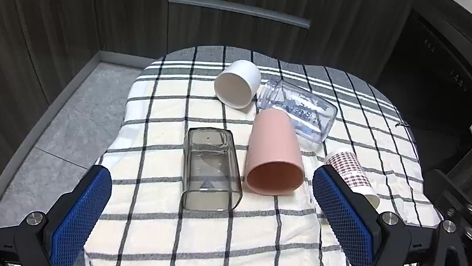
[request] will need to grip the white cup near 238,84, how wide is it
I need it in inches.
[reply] 3.3 inches
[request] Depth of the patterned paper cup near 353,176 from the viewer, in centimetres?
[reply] 26.0 centimetres
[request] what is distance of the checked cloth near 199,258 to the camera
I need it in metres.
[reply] 0.230 metres
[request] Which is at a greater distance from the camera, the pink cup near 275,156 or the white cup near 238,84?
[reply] the white cup
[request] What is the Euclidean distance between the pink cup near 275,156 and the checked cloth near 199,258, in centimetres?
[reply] 14.5 centimetres
